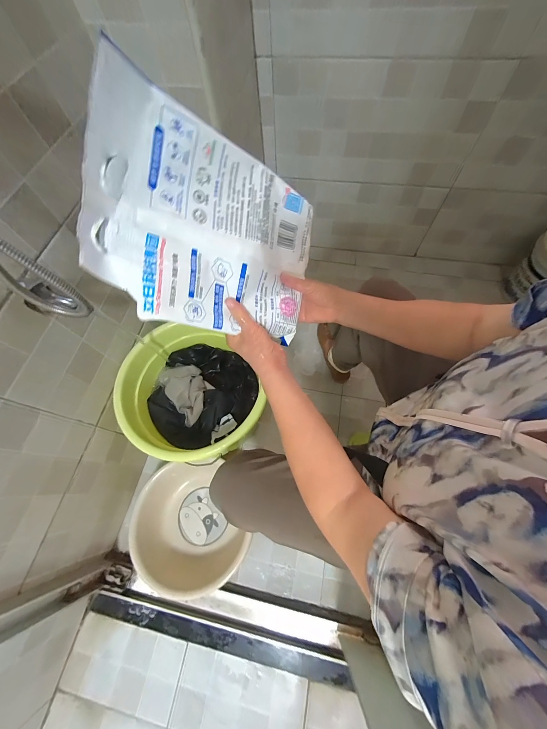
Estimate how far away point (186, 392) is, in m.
0.69
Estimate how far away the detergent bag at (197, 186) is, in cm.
37.3
